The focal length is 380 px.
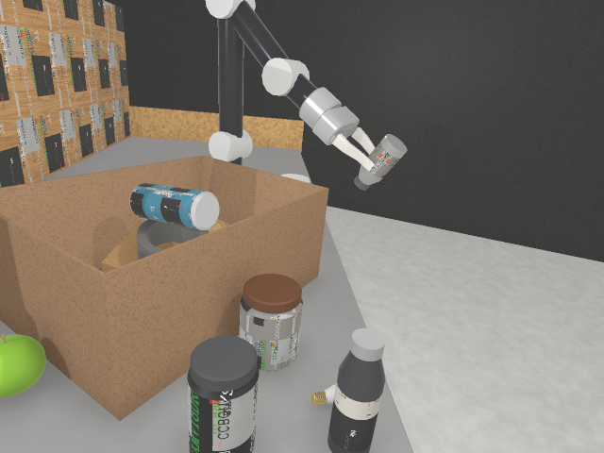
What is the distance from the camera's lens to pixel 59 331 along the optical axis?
416mm

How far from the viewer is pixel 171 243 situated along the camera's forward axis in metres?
0.63

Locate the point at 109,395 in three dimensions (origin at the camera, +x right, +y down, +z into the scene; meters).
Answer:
(-0.196, 0.172, 0.391)

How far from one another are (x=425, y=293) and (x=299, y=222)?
1696 mm

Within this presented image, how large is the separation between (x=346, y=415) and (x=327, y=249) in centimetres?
48.5

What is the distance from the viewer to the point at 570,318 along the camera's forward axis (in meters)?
2.00

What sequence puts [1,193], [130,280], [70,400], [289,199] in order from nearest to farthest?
[130,280]
[70,400]
[1,193]
[289,199]

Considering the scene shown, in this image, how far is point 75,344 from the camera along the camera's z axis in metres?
0.40

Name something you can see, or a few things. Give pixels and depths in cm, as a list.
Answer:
- can (175, 206): 51.4 cm
- jar (223, 395): 31.5 cm
- bottle (358, 394): 34.3 cm

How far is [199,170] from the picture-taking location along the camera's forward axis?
791mm

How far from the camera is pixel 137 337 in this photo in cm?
38.2

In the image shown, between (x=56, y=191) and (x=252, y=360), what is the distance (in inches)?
16.85

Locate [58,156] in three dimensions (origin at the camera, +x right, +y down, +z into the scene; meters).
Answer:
(-0.733, -0.212, 1.159)

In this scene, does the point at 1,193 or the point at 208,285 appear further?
the point at 1,193

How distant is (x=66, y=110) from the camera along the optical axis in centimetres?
118.8

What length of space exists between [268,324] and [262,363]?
0.06m

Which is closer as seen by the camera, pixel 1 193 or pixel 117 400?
pixel 117 400

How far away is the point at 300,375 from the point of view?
1.563ft
